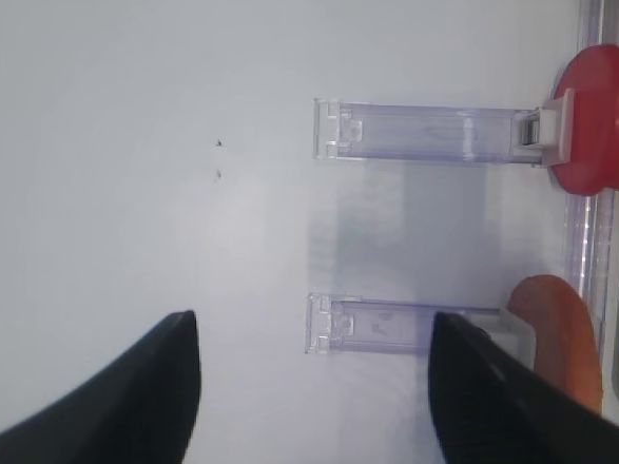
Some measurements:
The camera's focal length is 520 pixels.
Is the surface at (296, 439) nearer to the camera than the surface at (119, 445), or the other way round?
surface at (119, 445)
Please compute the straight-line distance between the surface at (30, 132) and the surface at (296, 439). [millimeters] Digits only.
272
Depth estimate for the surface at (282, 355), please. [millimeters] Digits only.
352
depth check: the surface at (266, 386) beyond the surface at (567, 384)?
Yes
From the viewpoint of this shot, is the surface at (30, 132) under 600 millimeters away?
Yes
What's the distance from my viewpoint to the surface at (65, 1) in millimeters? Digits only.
337
